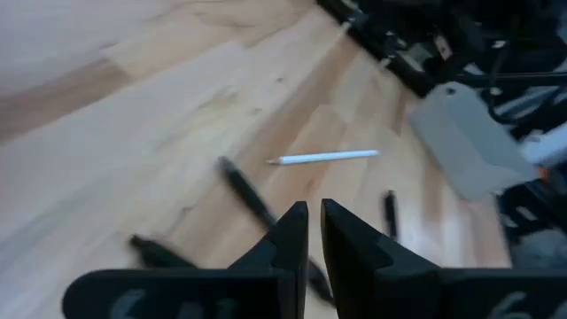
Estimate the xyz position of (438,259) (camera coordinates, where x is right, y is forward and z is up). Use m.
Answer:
(0.174, 0.328, -0.112)

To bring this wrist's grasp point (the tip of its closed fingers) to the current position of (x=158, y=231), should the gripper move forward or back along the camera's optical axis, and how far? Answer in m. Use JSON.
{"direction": "forward", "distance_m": 0.066}

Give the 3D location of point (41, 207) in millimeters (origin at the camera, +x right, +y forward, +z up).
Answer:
(-129, 149, -24)

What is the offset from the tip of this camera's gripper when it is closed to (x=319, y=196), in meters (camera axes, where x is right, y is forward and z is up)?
(0.021, 0.164, -0.013)

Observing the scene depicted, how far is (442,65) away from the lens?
293mm

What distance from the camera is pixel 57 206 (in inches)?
6.04

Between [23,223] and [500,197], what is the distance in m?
0.824

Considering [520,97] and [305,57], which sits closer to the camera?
[305,57]

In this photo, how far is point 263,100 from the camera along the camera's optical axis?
1.003 feet

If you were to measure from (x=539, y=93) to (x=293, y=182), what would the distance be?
1.955 feet

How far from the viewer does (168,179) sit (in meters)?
0.198

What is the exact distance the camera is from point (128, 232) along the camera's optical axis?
166mm

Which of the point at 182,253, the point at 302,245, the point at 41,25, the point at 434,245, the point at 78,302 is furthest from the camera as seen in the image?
the point at 434,245

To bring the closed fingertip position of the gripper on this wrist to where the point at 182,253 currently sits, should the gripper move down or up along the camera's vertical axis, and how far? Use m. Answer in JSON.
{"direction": "down", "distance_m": 0.038}

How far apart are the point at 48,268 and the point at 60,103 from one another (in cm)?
10.6

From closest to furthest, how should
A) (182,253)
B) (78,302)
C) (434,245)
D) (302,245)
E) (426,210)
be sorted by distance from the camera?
(78,302), (302,245), (182,253), (434,245), (426,210)

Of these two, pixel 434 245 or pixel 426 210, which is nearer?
pixel 434 245

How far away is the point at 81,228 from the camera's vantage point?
0.154m

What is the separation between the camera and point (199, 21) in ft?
1.049

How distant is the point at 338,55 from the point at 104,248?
0.449 meters

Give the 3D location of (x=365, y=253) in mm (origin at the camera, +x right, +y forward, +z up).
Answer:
(18, 64, -21)

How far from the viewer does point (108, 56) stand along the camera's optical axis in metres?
0.225

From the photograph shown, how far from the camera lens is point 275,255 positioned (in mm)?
64

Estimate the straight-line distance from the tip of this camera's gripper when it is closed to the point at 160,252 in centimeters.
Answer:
10.5

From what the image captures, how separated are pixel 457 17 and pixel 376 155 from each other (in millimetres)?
173

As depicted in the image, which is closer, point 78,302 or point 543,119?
point 78,302

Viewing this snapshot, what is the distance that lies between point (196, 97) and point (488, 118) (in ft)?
1.713
